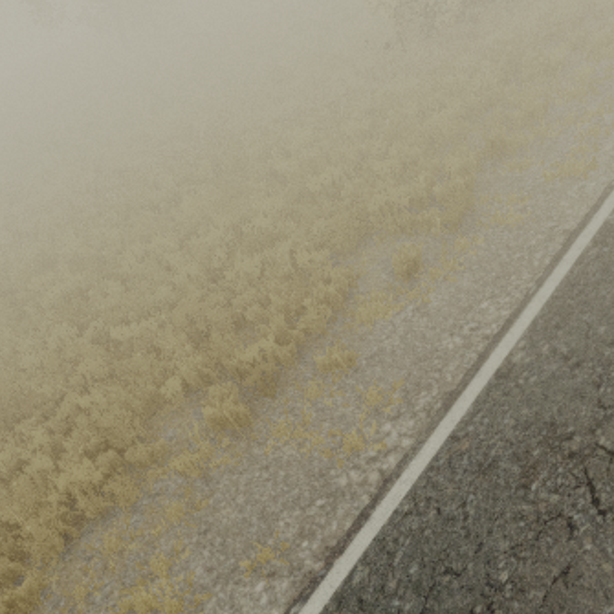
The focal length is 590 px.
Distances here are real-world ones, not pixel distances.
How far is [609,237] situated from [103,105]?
870 inches

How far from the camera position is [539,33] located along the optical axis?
1446 centimetres

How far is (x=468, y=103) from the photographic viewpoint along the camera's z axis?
41.2 feet

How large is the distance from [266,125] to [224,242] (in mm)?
5467

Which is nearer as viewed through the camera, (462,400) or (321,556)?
(321,556)

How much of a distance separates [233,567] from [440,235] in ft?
19.3

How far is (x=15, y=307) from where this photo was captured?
11863 mm

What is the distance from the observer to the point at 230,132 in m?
16.4

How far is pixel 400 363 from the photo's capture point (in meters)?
7.15

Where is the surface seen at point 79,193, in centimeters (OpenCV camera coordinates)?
(-618, -294, 1627)

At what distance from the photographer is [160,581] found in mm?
5493

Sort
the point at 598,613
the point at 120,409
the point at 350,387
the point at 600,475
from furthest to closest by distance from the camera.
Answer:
1. the point at 120,409
2. the point at 350,387
3. the point at 600,475
4. the point at 598,613

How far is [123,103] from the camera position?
23.0 meters

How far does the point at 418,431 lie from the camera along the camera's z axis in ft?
20.0

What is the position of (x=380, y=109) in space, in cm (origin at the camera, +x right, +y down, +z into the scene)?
(155, -419, 1415)

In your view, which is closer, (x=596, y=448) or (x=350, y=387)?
(x=596, y=448)

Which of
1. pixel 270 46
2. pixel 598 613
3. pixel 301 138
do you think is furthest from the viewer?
pixel 270 46

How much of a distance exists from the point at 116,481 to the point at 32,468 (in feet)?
5.16

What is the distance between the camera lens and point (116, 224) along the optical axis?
572 inches

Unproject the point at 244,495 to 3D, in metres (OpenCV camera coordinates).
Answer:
(-0.68, 2.08, 6.13)

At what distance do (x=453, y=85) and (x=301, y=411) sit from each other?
8845 millimetres

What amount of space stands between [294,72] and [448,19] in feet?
16.1

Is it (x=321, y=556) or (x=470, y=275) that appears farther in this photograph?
(x=470, y=275)
